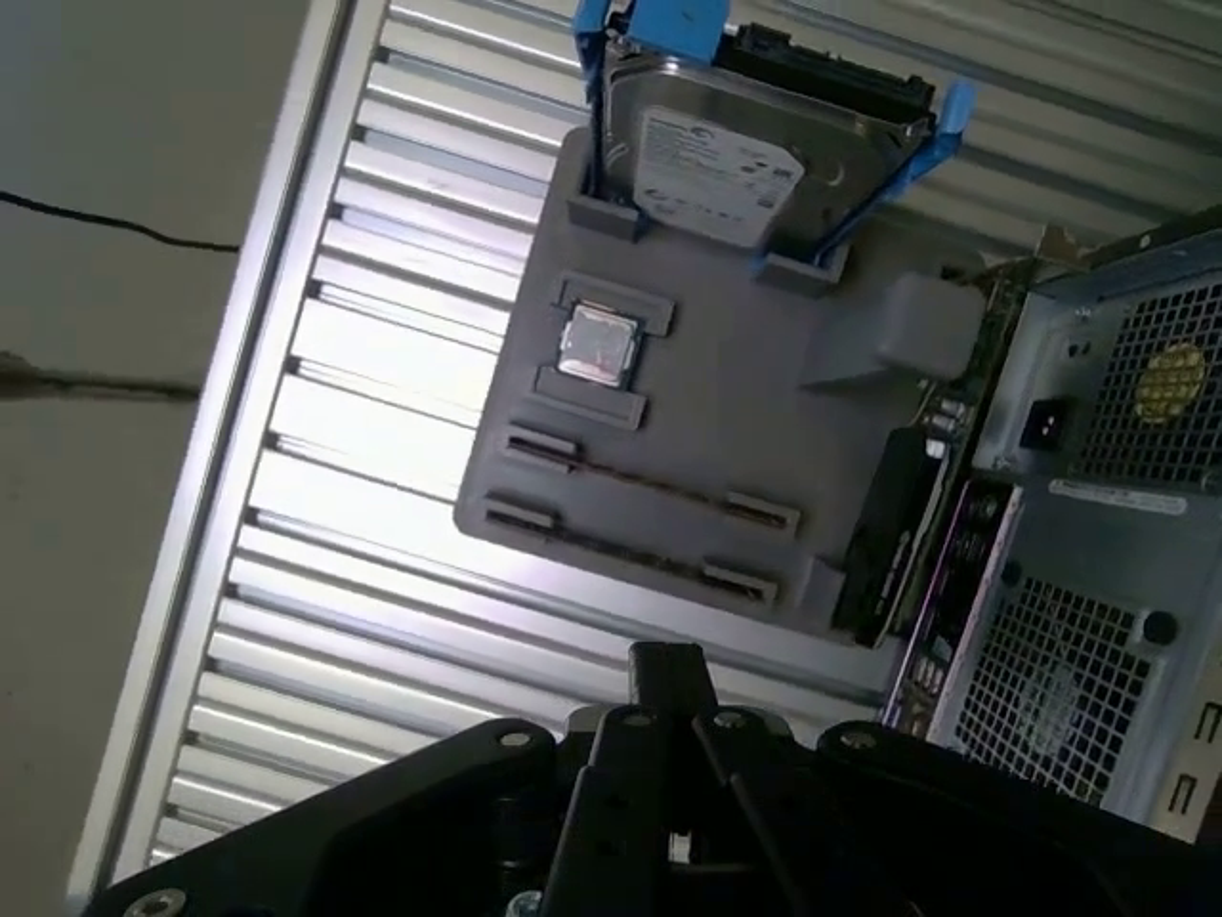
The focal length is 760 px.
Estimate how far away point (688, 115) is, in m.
0.244
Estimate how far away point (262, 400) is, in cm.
37.1
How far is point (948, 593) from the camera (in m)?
0.354
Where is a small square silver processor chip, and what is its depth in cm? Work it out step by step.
Pixel: (600, 339)
Edges: (564, 334), (634, 355)
Size in the image = sqrt((634 - 564)**2 + (355 - 334)**2) = 73 px
Physical size ~ 3.4 cm
Depth = focal length * physical size / size in the image = 760 * 3.4 / 73 = 35.4 cm
